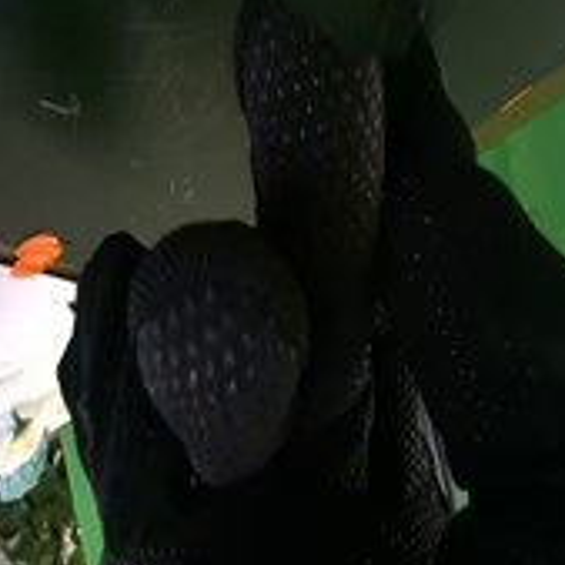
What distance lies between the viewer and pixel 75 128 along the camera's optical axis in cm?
9.5

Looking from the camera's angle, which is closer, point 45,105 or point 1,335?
point 45,105

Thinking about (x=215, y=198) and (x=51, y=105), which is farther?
(x=215, y=198)

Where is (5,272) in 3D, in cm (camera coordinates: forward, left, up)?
(13.0, 9.9, 0.2)

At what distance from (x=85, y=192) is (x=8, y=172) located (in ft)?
0.080

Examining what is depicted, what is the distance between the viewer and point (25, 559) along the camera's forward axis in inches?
103.54

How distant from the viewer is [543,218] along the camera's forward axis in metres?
1.179

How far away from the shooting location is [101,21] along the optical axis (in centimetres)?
7.6

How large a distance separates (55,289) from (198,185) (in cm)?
7.0

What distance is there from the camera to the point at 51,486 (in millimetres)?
2736

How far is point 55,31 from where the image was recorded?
73mm

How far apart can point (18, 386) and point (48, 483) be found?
10.028 feet

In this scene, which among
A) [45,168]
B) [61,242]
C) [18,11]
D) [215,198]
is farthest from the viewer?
[215,198]

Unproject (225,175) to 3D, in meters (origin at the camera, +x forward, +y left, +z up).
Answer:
(0.153, 0.023, 0.025)

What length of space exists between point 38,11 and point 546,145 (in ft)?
4.640

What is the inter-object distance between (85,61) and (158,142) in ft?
0.114

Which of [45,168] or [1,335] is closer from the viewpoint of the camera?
[45,168]

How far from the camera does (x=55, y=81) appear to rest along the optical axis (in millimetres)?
82

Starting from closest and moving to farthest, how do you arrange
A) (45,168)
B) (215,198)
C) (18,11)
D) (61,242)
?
(18,11) → (45,168) → (61,242) → (215,198)

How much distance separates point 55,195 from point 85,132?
24 mm

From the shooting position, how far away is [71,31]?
0.075 meters

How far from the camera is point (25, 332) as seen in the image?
177 mm

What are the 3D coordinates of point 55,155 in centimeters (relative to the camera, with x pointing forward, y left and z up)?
(9.9, 6.1, 1.9)
